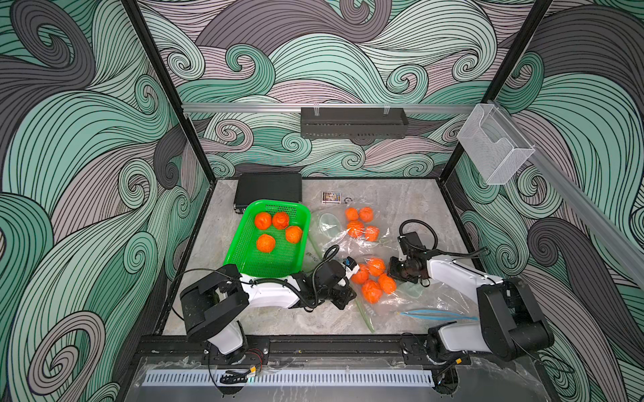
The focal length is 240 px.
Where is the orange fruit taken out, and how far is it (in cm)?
(263, 220), 98.7 cm
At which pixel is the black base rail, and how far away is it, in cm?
(257, 348), 74.6 cm
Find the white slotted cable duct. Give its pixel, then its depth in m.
(384, 378), 0.710 m
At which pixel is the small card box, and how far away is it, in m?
(328, 197), 1.135 m
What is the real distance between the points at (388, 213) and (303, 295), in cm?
63.7
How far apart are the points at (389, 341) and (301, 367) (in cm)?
28.6
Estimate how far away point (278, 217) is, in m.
0.99
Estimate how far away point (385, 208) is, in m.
1.12
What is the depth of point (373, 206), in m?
1.08
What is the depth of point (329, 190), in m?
1.19
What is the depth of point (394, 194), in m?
1.17
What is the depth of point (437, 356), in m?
0.67
